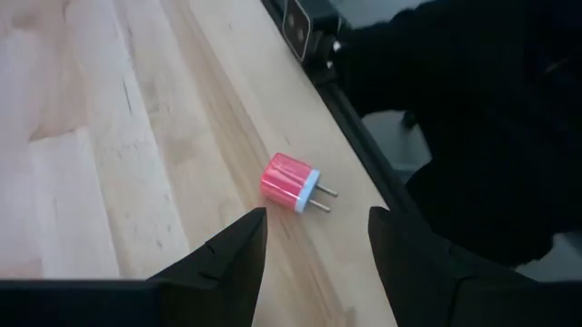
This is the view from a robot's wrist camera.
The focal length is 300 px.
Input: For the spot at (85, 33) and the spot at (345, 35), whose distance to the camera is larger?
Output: The spot at (85, 33)
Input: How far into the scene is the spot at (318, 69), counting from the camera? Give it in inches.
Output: Approximately 10.0 inches
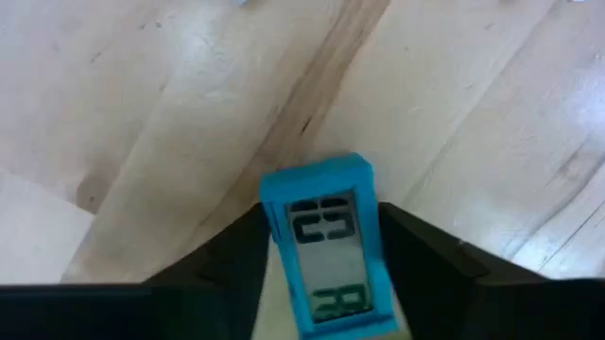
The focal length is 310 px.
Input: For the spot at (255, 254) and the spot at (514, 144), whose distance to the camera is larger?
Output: The spot at (514, 144)
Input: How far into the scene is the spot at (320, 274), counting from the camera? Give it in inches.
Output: Approximately 3.9 inches
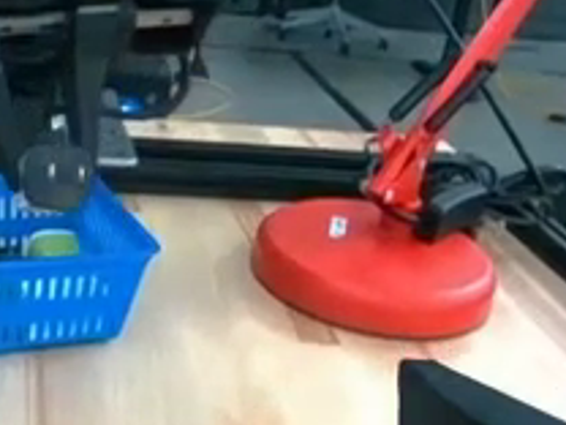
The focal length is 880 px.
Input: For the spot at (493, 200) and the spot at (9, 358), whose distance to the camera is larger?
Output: The spot at (493, 200)
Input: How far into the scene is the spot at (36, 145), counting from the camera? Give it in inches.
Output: Approximately 15.1 inches
